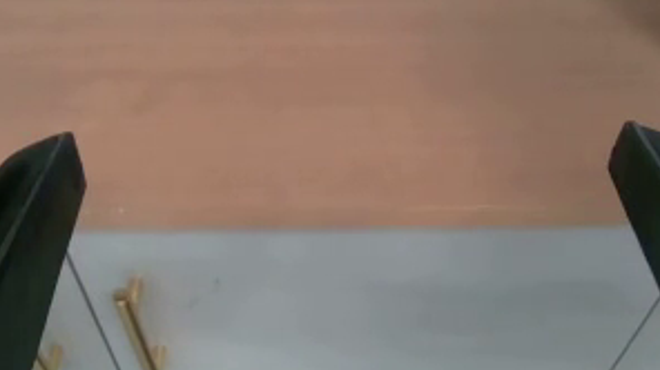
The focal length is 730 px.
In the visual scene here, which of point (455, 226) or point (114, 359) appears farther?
point (114, 359)

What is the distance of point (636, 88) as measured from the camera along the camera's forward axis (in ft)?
1.604

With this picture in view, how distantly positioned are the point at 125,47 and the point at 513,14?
0.283m

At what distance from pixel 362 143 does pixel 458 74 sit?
0.311 ft

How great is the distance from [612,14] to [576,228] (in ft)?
0.683

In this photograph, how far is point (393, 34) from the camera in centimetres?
51.8

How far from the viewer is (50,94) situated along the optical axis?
18.26 inches

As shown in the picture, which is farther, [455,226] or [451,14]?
[451,14]

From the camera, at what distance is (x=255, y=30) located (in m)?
0.514

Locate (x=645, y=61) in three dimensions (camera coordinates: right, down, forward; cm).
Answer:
(21.9, -8.6, 50.9)

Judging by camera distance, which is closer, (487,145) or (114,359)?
(487,145)

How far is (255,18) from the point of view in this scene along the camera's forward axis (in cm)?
52.4

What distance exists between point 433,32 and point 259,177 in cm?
18.4

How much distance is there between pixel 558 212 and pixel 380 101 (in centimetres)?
13.2

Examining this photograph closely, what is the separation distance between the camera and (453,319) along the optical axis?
1.796 ft

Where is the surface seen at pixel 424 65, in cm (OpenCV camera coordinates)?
(6.5, -8.1, 49.6)

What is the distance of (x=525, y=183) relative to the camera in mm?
427

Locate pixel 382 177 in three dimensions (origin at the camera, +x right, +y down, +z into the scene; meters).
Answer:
(0.031, -0.005, 0.426)

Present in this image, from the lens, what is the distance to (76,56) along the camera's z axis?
0.490 meters

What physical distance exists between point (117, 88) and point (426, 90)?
204 millimetres

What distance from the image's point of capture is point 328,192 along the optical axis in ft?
1.369
